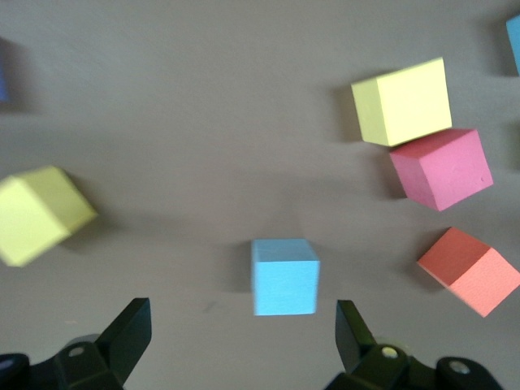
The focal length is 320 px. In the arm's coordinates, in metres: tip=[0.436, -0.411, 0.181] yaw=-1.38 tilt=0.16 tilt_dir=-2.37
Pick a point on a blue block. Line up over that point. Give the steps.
Blue block: pixel (286, 264)
Where the gripper would land: (237, 217)
Gap right in the image: about 0.044 m
Gap up in the image: about -0.031 m
Image right, in the arm's axes = (cos(yaw), sin(yaw)) = (cos(-1.38), sin(-1.38)) = (0.190, -0.982)
Image up, in the arm's axes = (-sin(yaw), cos(yaw)) = (0.982, 0.190)
Move = gap right * image right + gap up * image up = 0.044 * (0.190, -0.982) + (-0.031) * (0.982, 0.190) = (-0.022, -0.049) m
Target = tip + move = (0.436, -0.411) + (-0.022, -0.049) = (0.414, -0.460) m
Length of the move = sqrt((-0.022)^2 + (-0.049)^2) = 0.054 m
Lined up before moving (within 0.02 m)? 0.054 >= 0.02, so no
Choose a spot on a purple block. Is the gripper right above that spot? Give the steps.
Purple block: pixel (441, 166)
Where the gripper would land: (237, 217)
Gap right in the image: about 0.189 m
Gap up in the image: about 0.058 m
Image right, in the arm's axes = (cos(yaw), sin(yaw)) = (cos(-1.38), sin(-1.38)) = (0.190, -0.982)
Image up, in the arm's axes = (-sin(yaw), cos(yaw)) = (0.982, 0.190)
Move = gap right * image right + gap up * image up = 0.189 * (0.190, -0.982) + 0.058 * (0.982, 0.190) = (0.093, -0.175) m
Target = tip + move = (0.436, -0.411) + (0.093, -0.175) = (0.529, -0.586) m
Length of the move = sqrt(0.093^2 + (-0.175)^2) = 0.198 m
Lined up (within 0.02 m)? 0.198 >= 0.02, so no
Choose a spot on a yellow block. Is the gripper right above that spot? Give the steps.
Yellow block: pixel (403, 105)
Where the gripper would land: (237, 217)
Gap right in the image: about 0.147 m
Gap up in the image: about 0.113 m
Image right, in the arm's axes = (cos(yaw), sin(yaw)) = (cos(-1.38), sin(-1.38)) = (0.190, -0.982)
Image up, in the arm's axes = (-sin(yaw), cos(yaw)) = (0.982, 0.190)
Move = gap right * image right + gap up * image up = 0.147 * (0.190, -0.982) + 0.113 * (0.982, 0.190) = (0.139, -0.123) m
Target = tip + move = (0.436, -0.411) + (0.139, -0.123) = (0.575, -0.534) m
Length of the move = sqrt(0.139^2 + (-0.123)^2) = 0.186 m
Lined up (within 0.02 m)? 0.186 >= 0.02, so no
